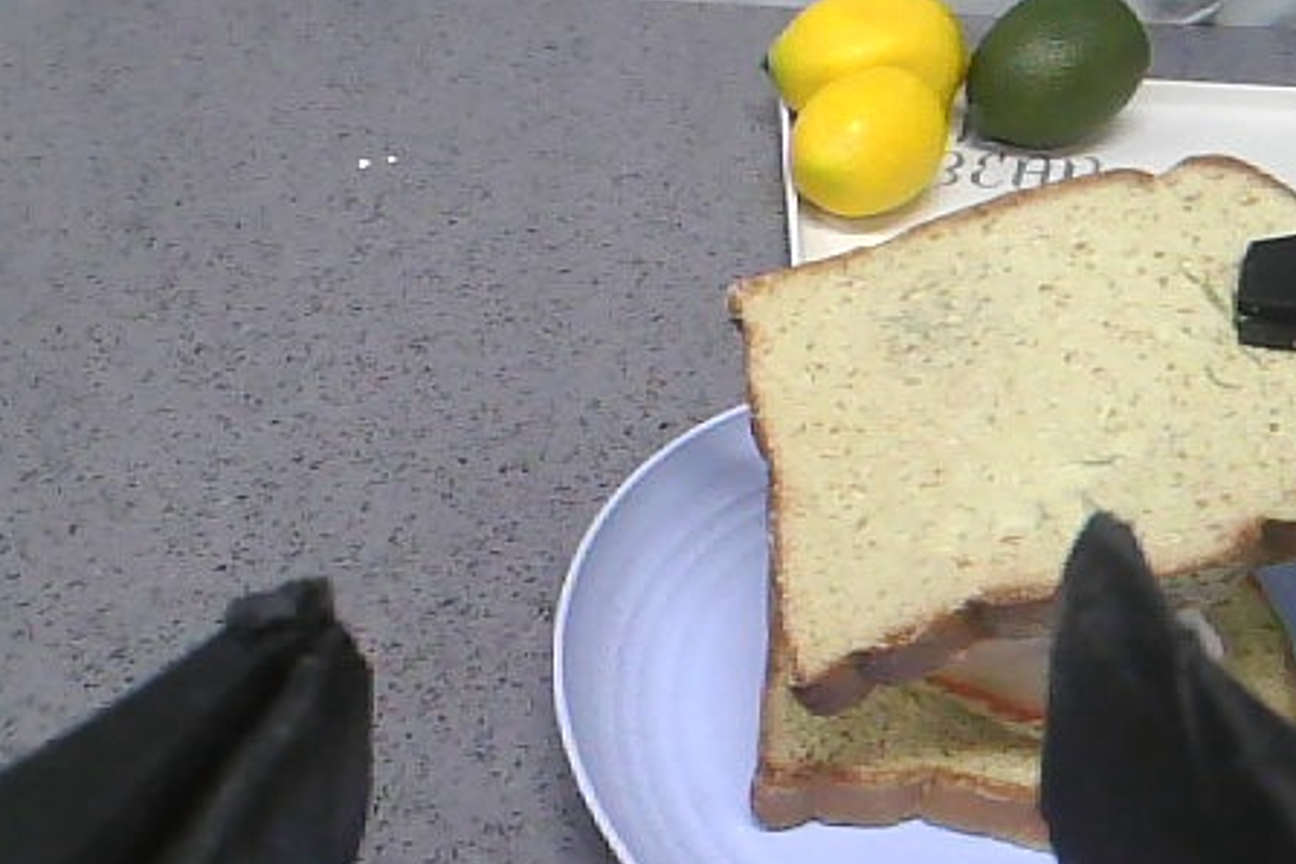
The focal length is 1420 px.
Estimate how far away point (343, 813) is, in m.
0.104
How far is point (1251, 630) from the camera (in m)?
0.393
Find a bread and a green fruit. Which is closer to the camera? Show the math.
Bread: at (1004, 372), depth: about 32.5 cm
Green fruit: at (1062, 59), depth: about 60.6 cm
Comparison: 32.5 < 60.6
Closer: bread
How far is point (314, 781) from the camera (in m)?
0.097
